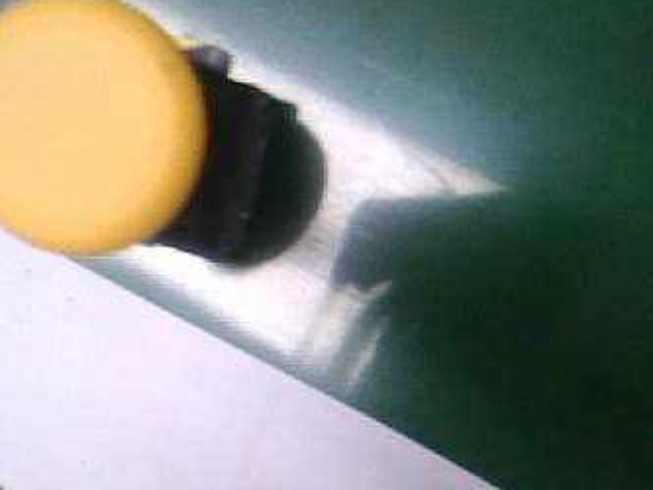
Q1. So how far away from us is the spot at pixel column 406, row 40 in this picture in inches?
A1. 8.2

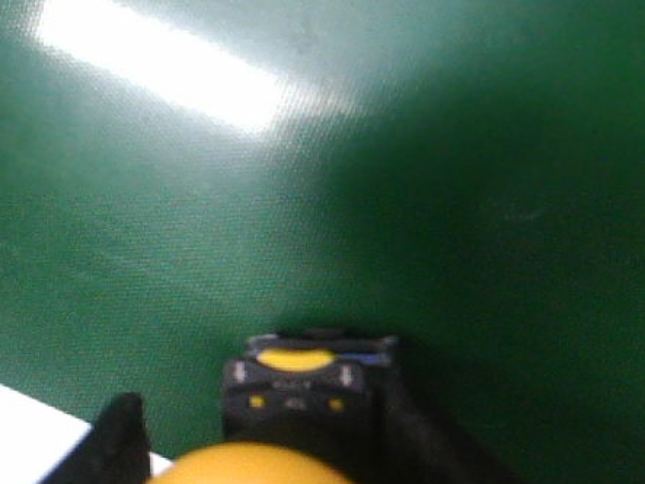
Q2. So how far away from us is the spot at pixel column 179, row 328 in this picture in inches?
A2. 6.3

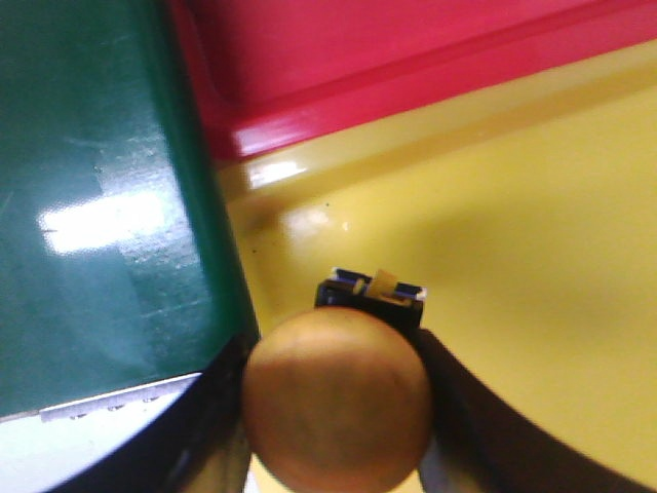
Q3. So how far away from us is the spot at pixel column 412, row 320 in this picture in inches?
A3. 4.5

